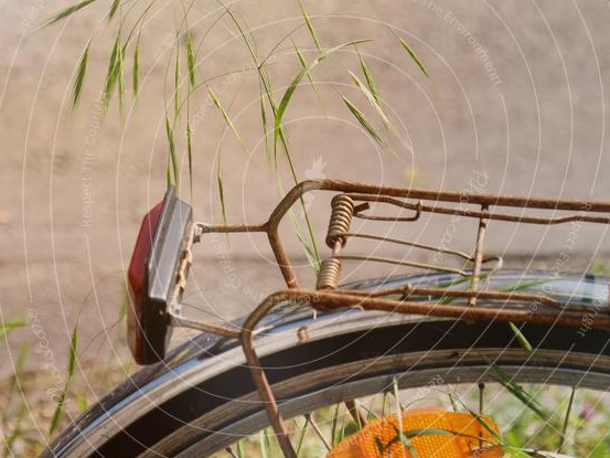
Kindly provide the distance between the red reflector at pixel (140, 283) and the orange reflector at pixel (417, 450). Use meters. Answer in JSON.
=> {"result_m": 0.192}
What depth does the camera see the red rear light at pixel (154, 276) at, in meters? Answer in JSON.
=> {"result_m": 0.658}
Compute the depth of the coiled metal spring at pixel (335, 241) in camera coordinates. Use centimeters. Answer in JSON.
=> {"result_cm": 70.7}
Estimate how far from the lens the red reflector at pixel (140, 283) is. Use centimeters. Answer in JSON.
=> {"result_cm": 65.9}
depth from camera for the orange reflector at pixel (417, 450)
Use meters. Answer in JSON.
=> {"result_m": 0.755}
